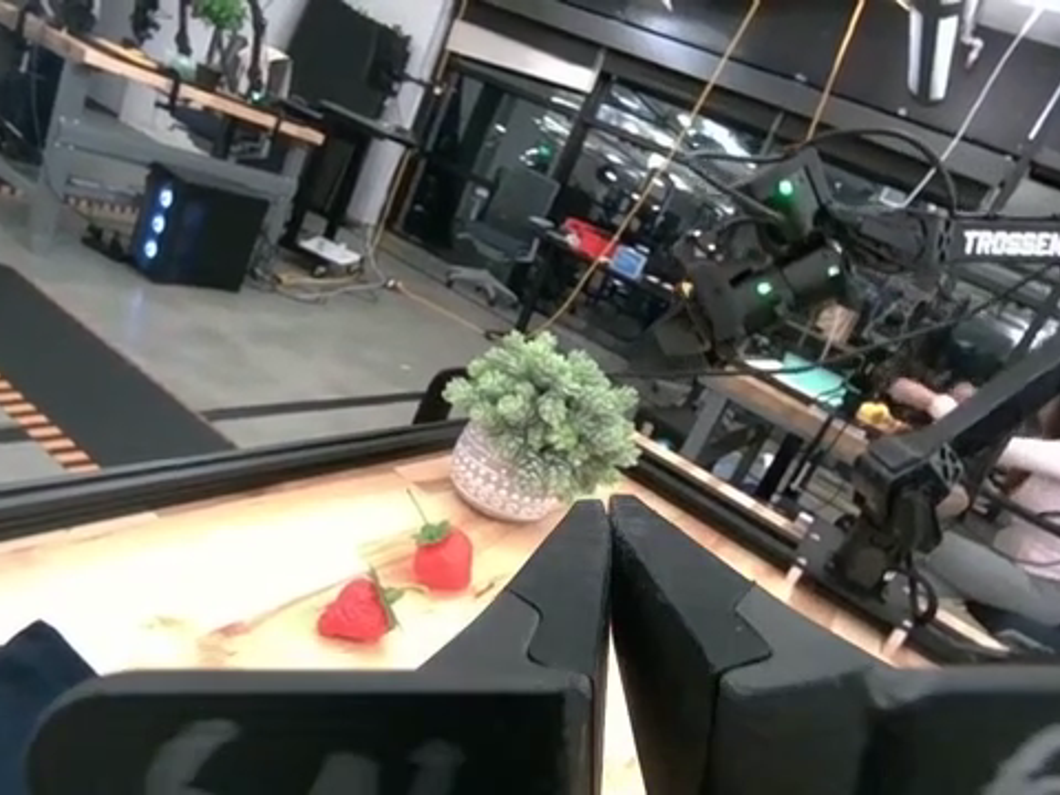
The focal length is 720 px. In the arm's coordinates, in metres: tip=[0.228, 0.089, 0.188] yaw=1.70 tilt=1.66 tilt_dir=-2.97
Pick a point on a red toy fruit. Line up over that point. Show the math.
Red toy fruit: pixel (444, 544)
Spot straight below the gripper: below the image
Offset right in the image ≈ 0.001 m
Offset up in the image ≈ 0.306 m
Image right, in the arm's axes = (cos(yaw), sin(yaw)) = (cos(1.70), sin(1.70)) = (-0.129, 0.992)
Image up, in the arm's axes = (-sin(yaw), cos(yaw)) = (-0.992, -0.129)
Move = offset right × image right + offset up × image up = 0.001 × (-0.129, 0.992) + 0.306 × (-0.992, -0.129) = (-0.304, -0.038) m
Goal = tip + move = (0.228, 0.089) + (-0.304, -0.038) = (-0.076, 0.051) m
Distance to move = √((-0.304)² + (-0.038)²) = 0.306 m
Lined up before moving (within 0.02 m)? 0.306 ≥ 0.02, so no
